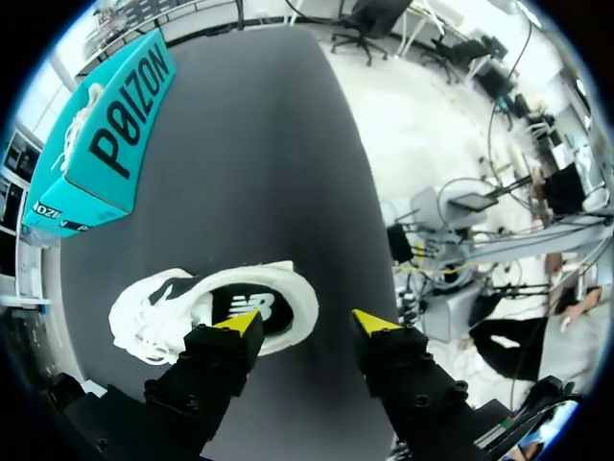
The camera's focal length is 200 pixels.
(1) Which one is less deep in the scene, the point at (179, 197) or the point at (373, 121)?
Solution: Of the point at (373, 121) and the point at (179, 197), the one nearer the lens is the point at (179, 197).
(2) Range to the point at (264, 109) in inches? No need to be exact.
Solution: The z-distance from the camera to the point at (264, 109) is 12 inches.
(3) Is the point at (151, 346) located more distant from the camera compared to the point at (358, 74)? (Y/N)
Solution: N
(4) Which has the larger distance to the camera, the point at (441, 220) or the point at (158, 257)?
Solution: In terms of distance to the camera, between the point at (441, 220) and the point at (158, 257) the larger belongs to the point at (441, 220).
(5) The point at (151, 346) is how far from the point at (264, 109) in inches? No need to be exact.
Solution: A straight line from the point at (264, 109) to the point at (151, 346) would be 15 inches long.
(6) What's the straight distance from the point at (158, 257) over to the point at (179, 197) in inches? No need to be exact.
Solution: The segment joining the point at (158, 257) and the point at (179, 197) has a length of 4 inches.
